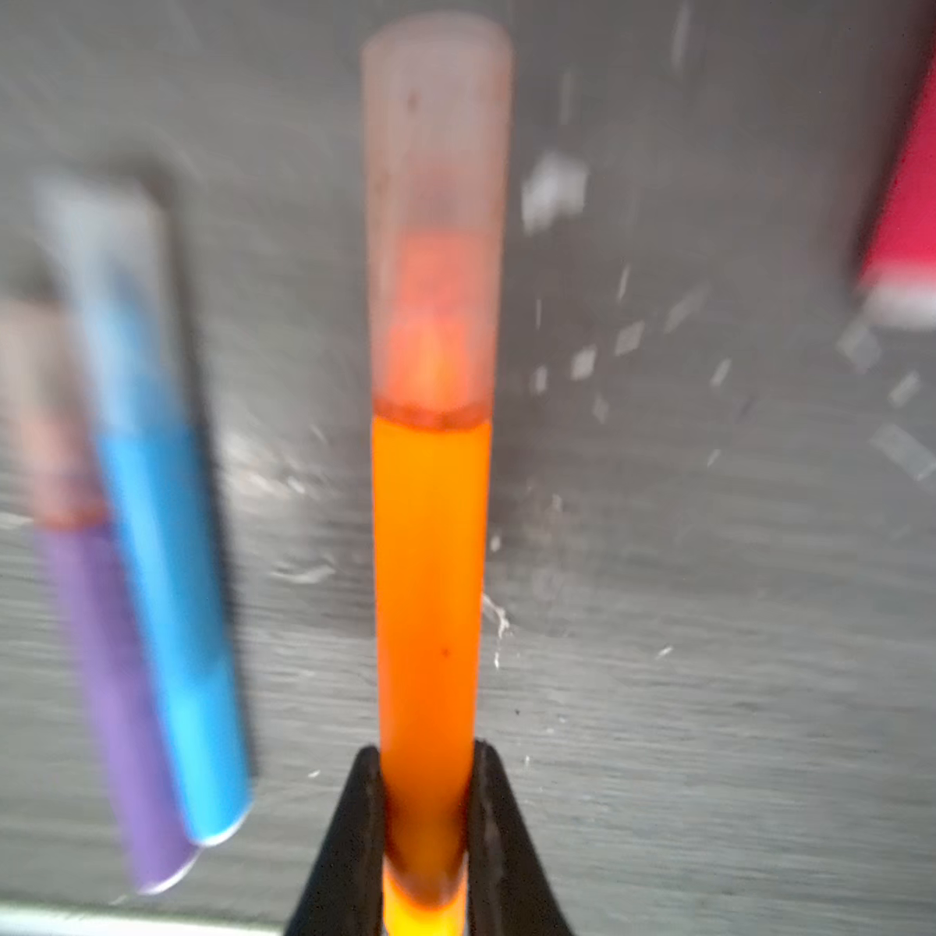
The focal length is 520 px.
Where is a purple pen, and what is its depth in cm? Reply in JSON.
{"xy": [23, 333], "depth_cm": 9.5}
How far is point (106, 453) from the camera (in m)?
0.092
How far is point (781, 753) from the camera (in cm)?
13.3
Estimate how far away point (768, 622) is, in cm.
11.9
